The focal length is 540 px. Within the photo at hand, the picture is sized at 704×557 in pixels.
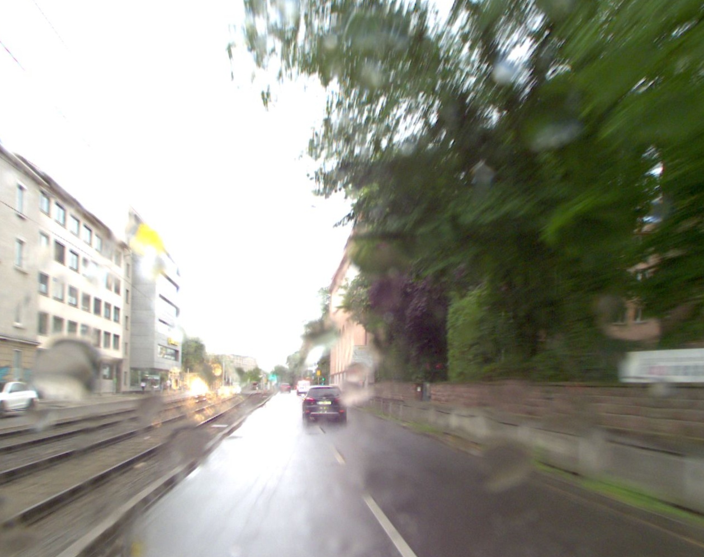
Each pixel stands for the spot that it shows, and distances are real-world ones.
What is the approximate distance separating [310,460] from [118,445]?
16.9 ft

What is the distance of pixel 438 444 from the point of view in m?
13.0

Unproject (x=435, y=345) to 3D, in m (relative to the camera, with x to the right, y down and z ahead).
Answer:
(4.22, 3.58, 28.91)

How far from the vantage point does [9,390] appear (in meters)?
22.7

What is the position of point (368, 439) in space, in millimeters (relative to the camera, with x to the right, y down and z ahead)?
(405, 4201, 14013)

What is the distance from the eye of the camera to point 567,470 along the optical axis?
8.41m

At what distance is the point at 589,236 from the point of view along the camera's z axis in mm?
12560

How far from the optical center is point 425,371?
28.0 metres

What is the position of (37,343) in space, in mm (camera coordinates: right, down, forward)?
(-20723, 4086, 33292)

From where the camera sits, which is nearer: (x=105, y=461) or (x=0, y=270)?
(x=105, y=461)

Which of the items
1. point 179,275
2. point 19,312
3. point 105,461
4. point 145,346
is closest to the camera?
point 105,461

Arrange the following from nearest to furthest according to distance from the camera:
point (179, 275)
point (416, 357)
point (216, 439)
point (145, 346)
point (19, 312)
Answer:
point (216, 439)
point (416, 357)
point (19, 312)
point (145, 346)
point (179, 275)

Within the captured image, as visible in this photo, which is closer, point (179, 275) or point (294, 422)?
point (294, 422)

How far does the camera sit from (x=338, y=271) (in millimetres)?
69703

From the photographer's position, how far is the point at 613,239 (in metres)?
15.0

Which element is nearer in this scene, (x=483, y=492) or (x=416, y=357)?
(x=483, y=492)

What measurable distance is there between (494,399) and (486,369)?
6.74ft

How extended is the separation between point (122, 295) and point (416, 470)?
5608 centimetres

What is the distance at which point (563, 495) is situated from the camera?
23.7 feet

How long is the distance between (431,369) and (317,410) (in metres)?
9.68

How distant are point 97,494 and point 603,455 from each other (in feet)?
22.7

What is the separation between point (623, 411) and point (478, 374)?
923 cm

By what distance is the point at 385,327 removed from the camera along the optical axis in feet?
113
